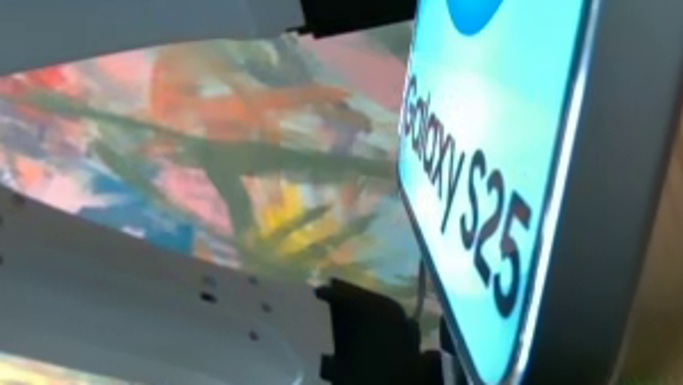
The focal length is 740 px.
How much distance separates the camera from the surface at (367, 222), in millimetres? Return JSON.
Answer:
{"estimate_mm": 1282}
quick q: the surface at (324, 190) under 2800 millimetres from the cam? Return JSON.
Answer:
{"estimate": true}
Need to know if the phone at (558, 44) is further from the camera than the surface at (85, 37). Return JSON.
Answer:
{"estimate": false}
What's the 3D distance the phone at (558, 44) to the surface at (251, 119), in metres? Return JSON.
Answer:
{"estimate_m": 1.057}
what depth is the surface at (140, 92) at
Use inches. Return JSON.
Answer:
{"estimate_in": 41.3}
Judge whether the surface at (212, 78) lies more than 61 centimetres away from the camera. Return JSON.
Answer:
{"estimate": true}
